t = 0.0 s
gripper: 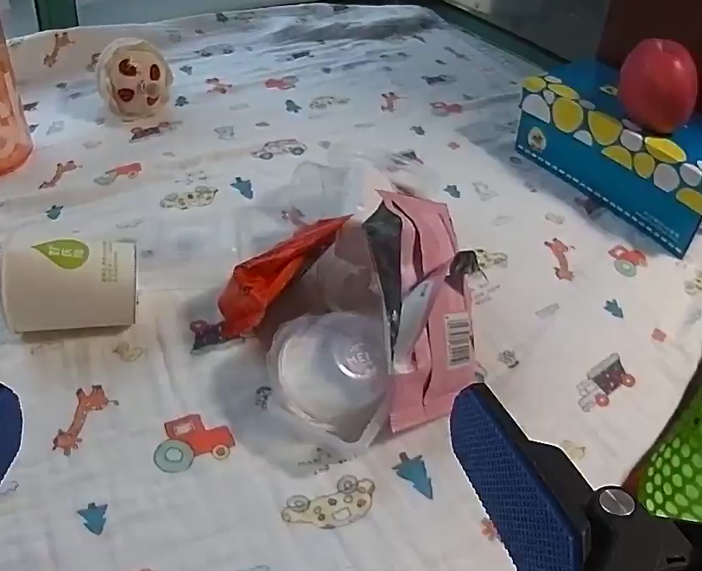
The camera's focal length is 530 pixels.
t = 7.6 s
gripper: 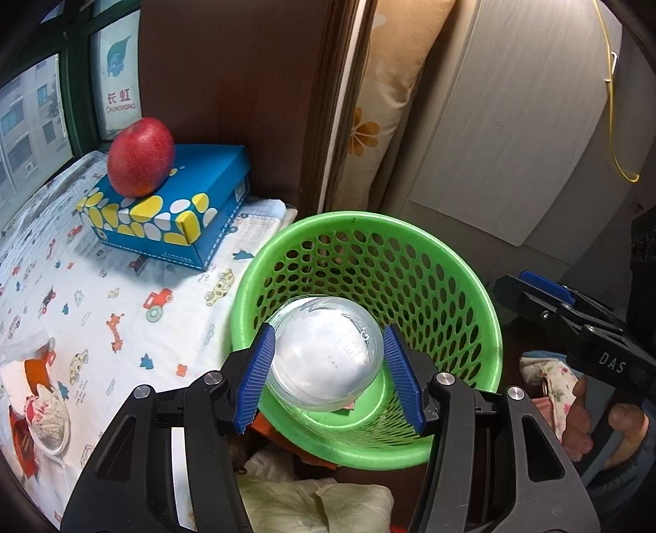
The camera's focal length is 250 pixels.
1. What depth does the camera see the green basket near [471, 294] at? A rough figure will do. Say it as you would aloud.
two hundred sixty-four millimetres
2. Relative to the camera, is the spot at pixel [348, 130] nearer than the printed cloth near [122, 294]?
no
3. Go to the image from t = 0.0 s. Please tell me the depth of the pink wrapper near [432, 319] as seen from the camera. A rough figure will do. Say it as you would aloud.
two hundred eighty-six millimetres
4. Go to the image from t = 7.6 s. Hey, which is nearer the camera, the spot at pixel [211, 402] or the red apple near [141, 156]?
the spot at pixel [211, 402]
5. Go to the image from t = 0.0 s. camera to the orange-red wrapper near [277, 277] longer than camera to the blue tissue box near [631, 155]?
no
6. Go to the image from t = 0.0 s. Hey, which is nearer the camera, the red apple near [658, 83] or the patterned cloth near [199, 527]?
the patterned cloth
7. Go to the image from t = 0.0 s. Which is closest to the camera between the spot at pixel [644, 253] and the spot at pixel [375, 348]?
the spot at pixel [375, 348]
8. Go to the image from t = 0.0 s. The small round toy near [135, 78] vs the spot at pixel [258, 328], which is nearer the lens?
the spot at pixel [258, 328]
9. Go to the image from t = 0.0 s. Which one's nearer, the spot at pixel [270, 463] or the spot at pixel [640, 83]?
the spot at pixel [270, 463]
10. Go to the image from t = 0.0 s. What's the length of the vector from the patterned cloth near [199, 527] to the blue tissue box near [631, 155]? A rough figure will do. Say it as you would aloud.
four hundred forty-six millimetres
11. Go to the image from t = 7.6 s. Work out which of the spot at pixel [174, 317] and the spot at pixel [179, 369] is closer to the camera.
the spot at pixel [179, 369]
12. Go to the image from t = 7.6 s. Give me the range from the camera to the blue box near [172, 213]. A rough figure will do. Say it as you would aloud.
two hundred seven millimetres
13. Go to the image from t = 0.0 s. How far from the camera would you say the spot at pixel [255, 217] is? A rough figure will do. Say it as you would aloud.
four hundred twenty-seven millimetres
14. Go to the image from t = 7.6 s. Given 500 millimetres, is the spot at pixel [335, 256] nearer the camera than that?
yes
